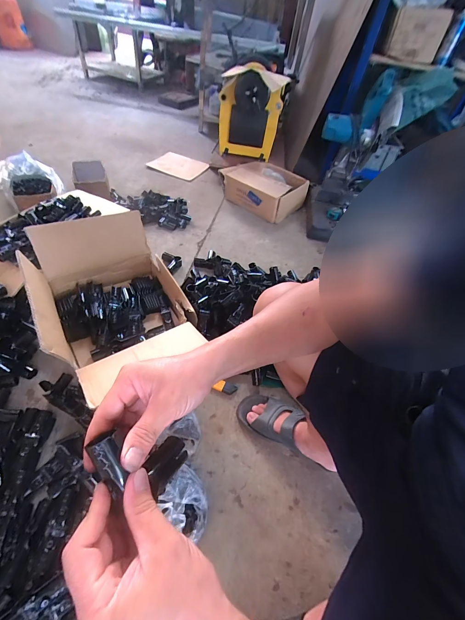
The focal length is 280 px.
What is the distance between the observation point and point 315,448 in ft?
2.070

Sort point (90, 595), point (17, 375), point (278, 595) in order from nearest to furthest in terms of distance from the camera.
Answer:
point (90, 595) → point (278, 595) → point (17, 375)

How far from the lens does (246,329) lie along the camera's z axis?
1.123ft

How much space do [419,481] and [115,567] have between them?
1.296 feet

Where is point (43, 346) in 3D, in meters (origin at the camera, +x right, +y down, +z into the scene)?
(-0.377, 0.072, 0.558)

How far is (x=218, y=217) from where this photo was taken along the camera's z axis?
4.460ft

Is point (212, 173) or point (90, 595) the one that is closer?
point (90, 595)

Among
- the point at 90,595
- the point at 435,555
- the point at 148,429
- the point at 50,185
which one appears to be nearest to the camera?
the point at 90,595

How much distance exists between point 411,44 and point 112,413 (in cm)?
212.4

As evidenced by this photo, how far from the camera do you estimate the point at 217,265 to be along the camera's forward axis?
42.16 inches

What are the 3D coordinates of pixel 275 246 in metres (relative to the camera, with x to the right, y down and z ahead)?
(0.189, -0.284, 1.243)

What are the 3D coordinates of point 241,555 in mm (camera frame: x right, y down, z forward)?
(20, 516, 588)

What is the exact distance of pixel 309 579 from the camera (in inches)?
22.50

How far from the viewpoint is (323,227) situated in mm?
1288

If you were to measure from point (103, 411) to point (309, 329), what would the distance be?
0.842 ft

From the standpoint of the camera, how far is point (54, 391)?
71.5 cm

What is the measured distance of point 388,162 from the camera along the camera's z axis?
169.9 centimetres

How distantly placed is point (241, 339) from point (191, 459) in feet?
1.577

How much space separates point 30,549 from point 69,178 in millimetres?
1705

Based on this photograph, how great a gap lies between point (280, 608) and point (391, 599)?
32.5 cm

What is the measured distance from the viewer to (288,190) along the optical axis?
1318 millimetres

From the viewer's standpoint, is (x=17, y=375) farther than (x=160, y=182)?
No

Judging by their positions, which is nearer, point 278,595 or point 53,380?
point 278,595
